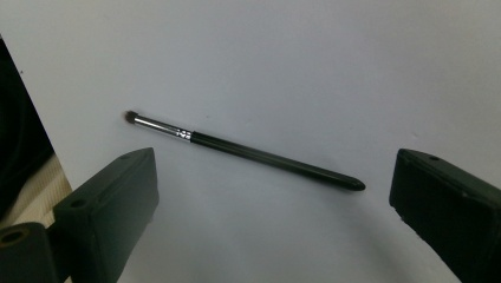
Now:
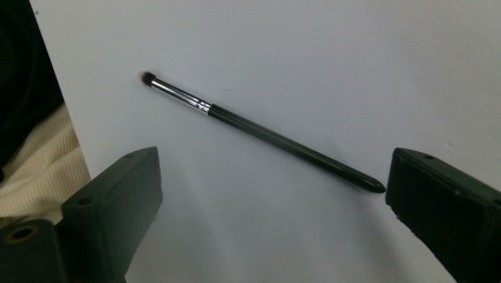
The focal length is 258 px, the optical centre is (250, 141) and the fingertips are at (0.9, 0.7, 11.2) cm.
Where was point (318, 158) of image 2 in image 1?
[298, 166]
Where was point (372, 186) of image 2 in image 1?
[354, 185]
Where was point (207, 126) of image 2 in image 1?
[190, 153]
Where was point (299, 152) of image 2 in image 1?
[279, 163]
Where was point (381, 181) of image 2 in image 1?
[360, 179]
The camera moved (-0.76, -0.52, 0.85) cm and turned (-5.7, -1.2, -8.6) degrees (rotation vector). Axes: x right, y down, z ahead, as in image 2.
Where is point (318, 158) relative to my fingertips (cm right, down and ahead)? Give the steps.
Match in image 1: (298, 166)
Lens distortion: small
Without the rotation = (298, 166) rotated by (5.7, 1.2, 8.6) degrees = (301, 148)
Shift in x = 301 - 318 = -17 px
Pixels from centre = 301 - 250 = 51 px
Depth = (focal length * move right - pixels from centre * move ahead) / shift = (258 * (-0.76) - 51 * 0.85) / (-17) = (-196.08 - 43.35) / (-17) = -239.43 / (-17) = 14.1 cm
Right of the camera = (x - centre x) * depth / focal length = (318 - 250) * 14.1 / 258 = 3.7 cm
Down from the camera = (y - centre y) * depth / focal length = (158 - 141) * 14.1 / 258 = 0.9 cm
From the fingertips = (right, down, depth) - fingertips = (3.7, 0.9, 14.1) - (0.9, 0.7, 11.2) = (2.8, 0.2, 2.9) cm
Would the fingertips close on that exact spot? no
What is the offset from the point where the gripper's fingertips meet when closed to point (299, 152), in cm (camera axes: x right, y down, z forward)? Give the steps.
Match in image 1: (279, 163)
Lens distortion: small
Without the rotation = (279, 163) rotated by (5.7, 1.2, 8.6) degrees = (283, 142)
Shift in x = 283 - 299 = -16 px
Pixels from centre = 283 - 250 = 33 px
Depth = (focal length * move right - pixels from centre * move ahead) / shift = (258 * (-0.76) - 33 * 0.85) / (-16) = (-196.08 - 28.05) / (-16) = -224.13 / (-16) = 14.0 cm
Right of the camera = (x - centre x) * depth / focal length = (299 - 250) * 14.0 / 258 = 2.7 cm
Down from the camera = (y - centre y) * depth / focal length = (152 - 141) * 14.0 / 258 = 0.6 cm
From the fingertips = (right, down, depth) - fingertips = (2.7, 0.6, 14.0) - (0.9, 0.7, 11.2) = (1.8, -0.1, 2.8) cm
Would the fingertips close on that exact spot? no
